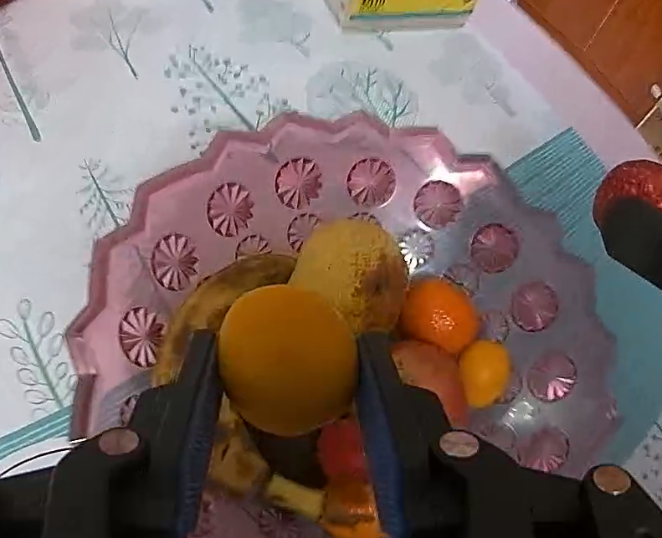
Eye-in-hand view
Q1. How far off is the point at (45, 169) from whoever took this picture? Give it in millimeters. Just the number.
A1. 308

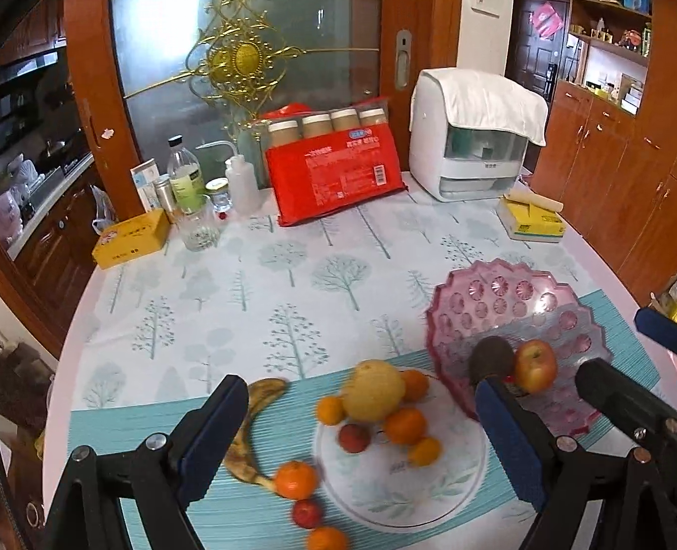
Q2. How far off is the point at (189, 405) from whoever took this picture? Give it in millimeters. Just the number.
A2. 340

